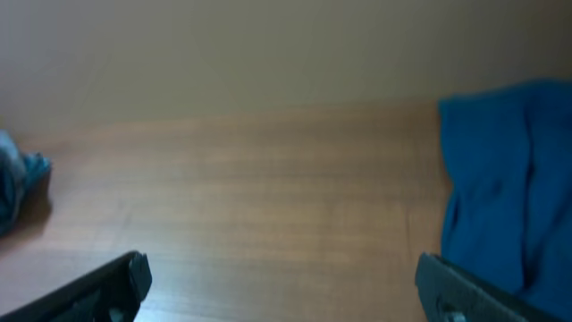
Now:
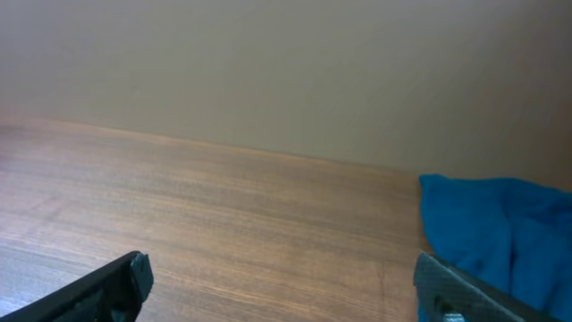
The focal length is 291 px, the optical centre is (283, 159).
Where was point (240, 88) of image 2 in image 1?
[243, 58]
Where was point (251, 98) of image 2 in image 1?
[256, 64]
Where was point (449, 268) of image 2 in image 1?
on the gripper
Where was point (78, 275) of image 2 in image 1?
[164, 264]
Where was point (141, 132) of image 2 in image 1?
[167, 120]
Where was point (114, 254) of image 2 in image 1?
[184, 241]
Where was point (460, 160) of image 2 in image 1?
[480, 74]
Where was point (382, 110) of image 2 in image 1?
[389, 43]
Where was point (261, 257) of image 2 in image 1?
[300, 219]
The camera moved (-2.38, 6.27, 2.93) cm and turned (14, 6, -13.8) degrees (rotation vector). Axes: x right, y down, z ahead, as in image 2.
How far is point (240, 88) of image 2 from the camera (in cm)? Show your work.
Match in image 1: (243, 58)
Lens distortion: small
Corrected for the turn = (243, 58) rotated by (-14, -6, 13.8) degrees = (231, 121)
Disparity in y = 121 - 88 = 33 px
Pixels from centre = 121 - 159 = -38 px
Depth = (focal length * move down - pixels from centre * move ahead) / disparity = (291 * 6.27 - (-38) * 2.93) / 33 = (1824.57 - (-111.34)) / 33 = 1935.91 / 33 = 58.7 cm
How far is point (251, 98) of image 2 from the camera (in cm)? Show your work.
Match in image 1: (256, 64)
Lens distortion: small
Corrected for the turn = (256, 64) rotated by (-14, -6, 13.8) degrees = (241, 130)
Disparity in y = 130 - 98 = 32 px
Pixels from centre = 130 - 159 = -29 px
Depth = (focal length * move down - pixels from centre * move ahead) / disparity = (291 * 6.27 - (-29) * 2.93) / 32 = (1824.57 - (-84.97)) / 32 = 1909.54 / 32 = 59.7 cm
